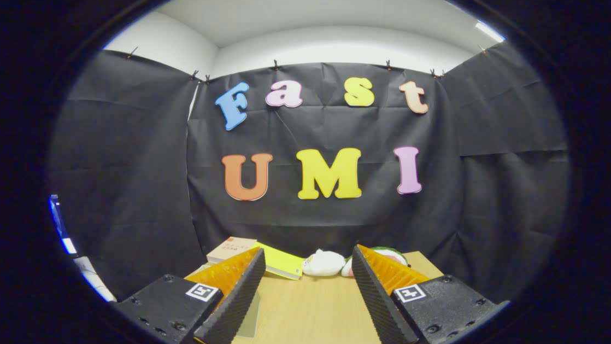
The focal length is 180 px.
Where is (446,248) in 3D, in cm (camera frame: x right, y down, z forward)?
(89.3, 54.3, 73.6)

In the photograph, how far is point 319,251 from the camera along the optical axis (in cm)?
67.4

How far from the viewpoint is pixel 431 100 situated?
785mm

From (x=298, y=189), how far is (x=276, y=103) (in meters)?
0.587

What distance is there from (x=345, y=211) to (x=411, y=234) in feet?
1.418

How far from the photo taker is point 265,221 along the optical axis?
909mm

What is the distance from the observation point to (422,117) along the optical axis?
809 mm

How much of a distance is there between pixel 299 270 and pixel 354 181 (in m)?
0.559

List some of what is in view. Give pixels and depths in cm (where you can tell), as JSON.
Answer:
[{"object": "light wooden table", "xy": [312, 323]}, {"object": "tan box", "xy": [231, 248], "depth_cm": 64.9}, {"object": "black cloth wall", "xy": [121, 170]}, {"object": "small white shoe", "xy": [324, 263], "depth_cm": 61.5}]

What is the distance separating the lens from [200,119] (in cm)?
98.5

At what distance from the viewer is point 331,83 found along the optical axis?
3.054ft

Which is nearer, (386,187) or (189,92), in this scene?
(386,187)

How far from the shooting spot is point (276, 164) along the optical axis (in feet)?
3.050

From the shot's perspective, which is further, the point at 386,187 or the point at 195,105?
the point at 195,105

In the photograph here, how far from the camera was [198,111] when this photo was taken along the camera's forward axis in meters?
0.989

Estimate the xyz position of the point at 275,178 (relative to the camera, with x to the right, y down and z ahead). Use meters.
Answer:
(-0.161, 0.039, 0.923)

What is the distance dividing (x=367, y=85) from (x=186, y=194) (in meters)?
1.364
